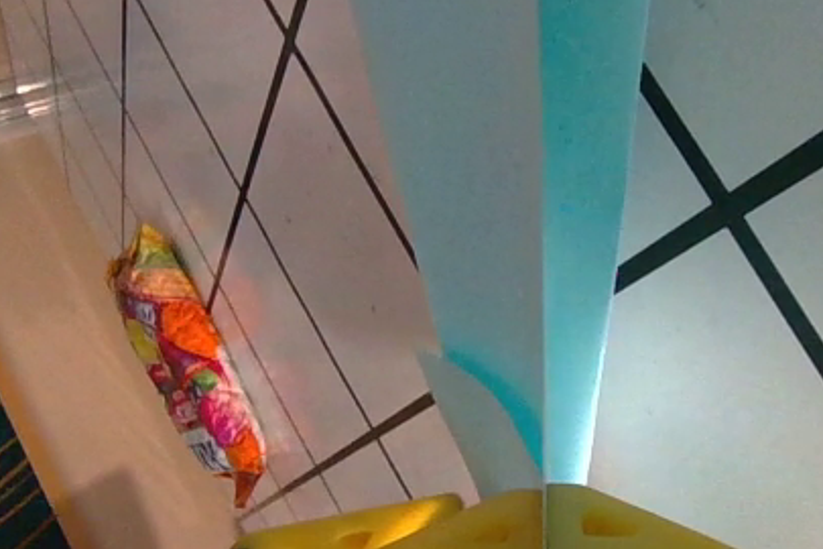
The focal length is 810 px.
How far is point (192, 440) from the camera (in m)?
0.45
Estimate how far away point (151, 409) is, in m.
0.69
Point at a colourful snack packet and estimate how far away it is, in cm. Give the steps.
Location: (171, 330)
Endpoints: (129, 247), (251, 491)
Size in pixels = sqrt((251 - 129)^2 + (491 - 247)^2) = 273 px
Physical size: about 13.9 cm
Depth = focal length * physical size / size in pixels = 810 * 13.9 / 273 = 41.2 cm
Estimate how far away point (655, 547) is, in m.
0.07
